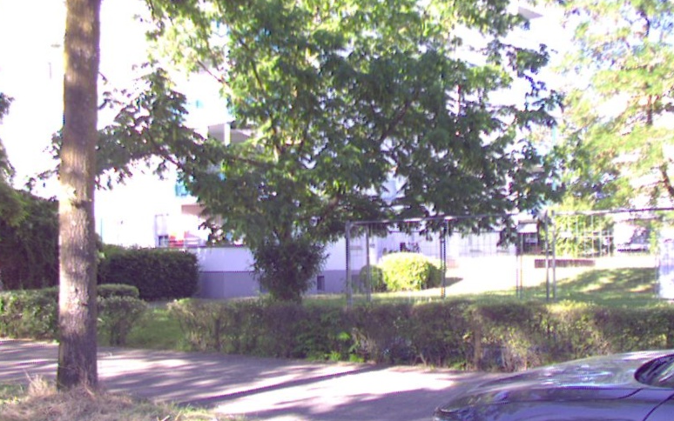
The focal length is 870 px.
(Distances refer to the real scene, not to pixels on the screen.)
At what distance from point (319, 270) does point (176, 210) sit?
60.1 feet

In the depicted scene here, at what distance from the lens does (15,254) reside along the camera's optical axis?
25308 mm

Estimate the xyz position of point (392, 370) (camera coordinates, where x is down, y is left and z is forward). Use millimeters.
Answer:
(2077, -728, 11512)

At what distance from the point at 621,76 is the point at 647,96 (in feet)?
6.40

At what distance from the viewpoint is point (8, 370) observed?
1312 centimetres

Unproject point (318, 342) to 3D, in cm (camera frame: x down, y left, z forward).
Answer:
(192, 29, 1289)

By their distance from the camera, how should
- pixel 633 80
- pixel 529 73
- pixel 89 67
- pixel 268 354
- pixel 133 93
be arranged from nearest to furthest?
pixel 89 67
pixel 268 354
pixel 133 93
pixel 529 73
pixel 633 80

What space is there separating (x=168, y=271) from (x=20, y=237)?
217 inches

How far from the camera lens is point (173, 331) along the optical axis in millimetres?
18288

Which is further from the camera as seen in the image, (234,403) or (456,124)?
(456,124)

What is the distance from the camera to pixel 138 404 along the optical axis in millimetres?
9047

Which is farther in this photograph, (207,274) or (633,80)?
(207,274)

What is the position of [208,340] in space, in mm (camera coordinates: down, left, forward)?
(2141, 2174, 14571)

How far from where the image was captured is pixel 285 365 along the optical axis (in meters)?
12.5

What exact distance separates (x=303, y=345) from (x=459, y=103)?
5.84m

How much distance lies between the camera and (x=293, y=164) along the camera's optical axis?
1565 cm

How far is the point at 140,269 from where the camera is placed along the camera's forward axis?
28.5 metres

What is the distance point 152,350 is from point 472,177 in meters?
7.00

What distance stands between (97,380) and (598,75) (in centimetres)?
2277

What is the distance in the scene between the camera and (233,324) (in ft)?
47.0

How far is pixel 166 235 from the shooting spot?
114 ft

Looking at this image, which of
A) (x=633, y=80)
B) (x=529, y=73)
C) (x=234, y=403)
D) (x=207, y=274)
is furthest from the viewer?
(x=207, y=274)

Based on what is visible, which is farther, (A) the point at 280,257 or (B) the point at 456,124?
(A) the point at 280,257
